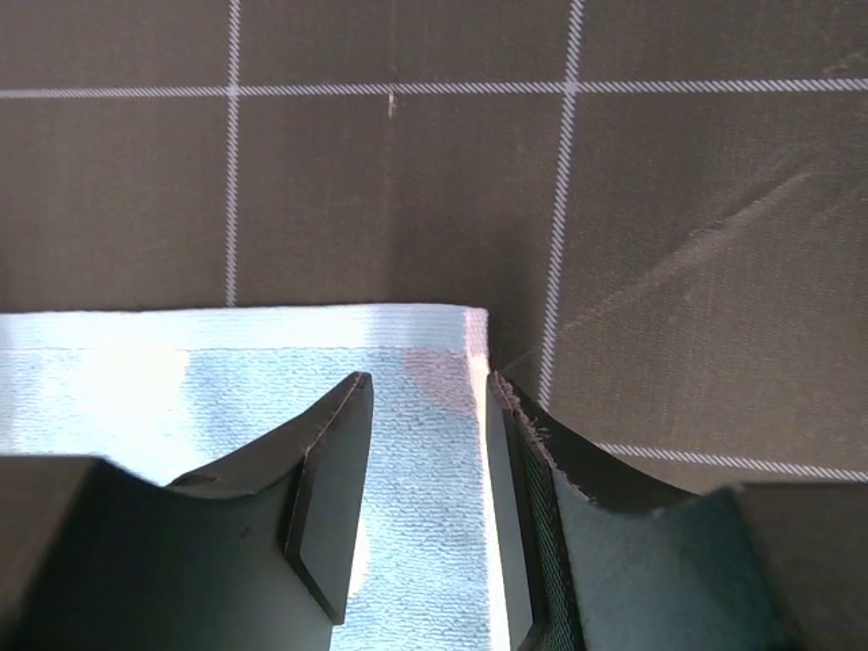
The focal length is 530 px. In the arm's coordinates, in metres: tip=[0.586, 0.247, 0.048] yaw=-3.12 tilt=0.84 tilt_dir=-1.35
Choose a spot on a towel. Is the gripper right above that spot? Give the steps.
Towel: at (158, 392)
Going straight down, the gripper lands at: (440, 378)
Gap right in the image ~ -0.105 m
Gap up in the image ~ -0.010 m
Image right, in the arm's axes = (cos(yaw), sin(yaw)) = (cos(-3.12), sin(-3.12)) = (-1.000, -0.022)
Image up, in the arm's axes = (-sin(yaw), cos(yaw)) = (0.022, -1.000)
Move = gap right * image right + gap up * image up = -0.105 * (-1.000, -0.022) + (-0.010) * (0.022, -1.000) = (0.105, 0.012) m
New position = tip + move = (0.586, 0.247) + (0.105, 0.012) = (0.691, 0.259) m
Length of the move = sqrt(0.105**2 + 0.012**2) = 0.106 m
Lined up (within 0.02 m)? 0.106 >= 0.02, so no
